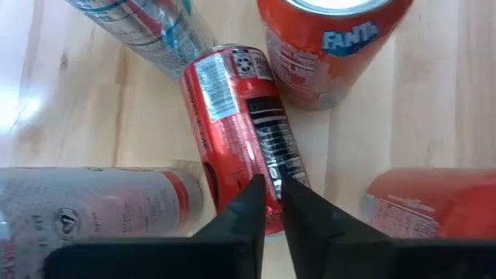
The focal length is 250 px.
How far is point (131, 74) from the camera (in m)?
0.234
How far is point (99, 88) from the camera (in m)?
0.238
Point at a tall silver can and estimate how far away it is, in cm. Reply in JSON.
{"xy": [70, 204], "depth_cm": 9.0}
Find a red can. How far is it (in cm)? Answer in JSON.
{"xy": [243, 134], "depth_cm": 14.4}
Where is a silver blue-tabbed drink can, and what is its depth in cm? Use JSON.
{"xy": [157, 25], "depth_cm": 14.0}
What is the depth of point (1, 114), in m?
0.254
